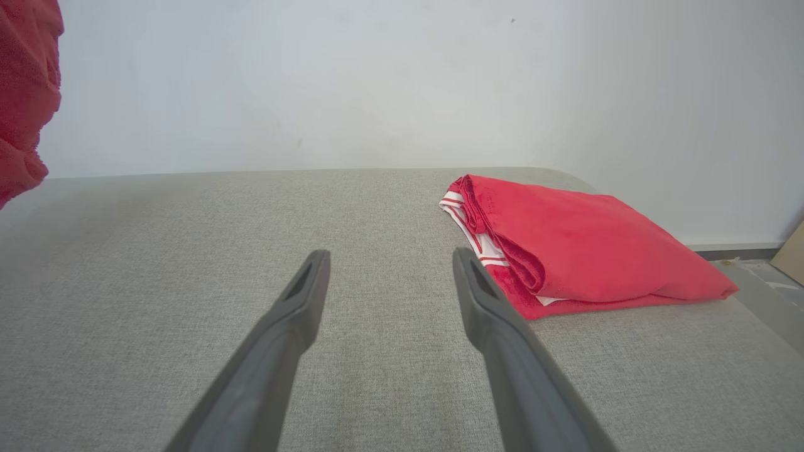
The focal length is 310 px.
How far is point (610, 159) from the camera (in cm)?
65.1
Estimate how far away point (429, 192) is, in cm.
38.3
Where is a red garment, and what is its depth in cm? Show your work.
Position in the image: (576, 256)
Edge pixels: (470, 242), (731, 282)
Apparent span = sqrt((731 - 470)^2 + (282 - 242)^2) = 264 px
Physical span: about 22.0 cm
Depth = focal length * physical span / apparent span = 310 * 22.0 / 264 = 25.8 cm
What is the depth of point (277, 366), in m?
0.070
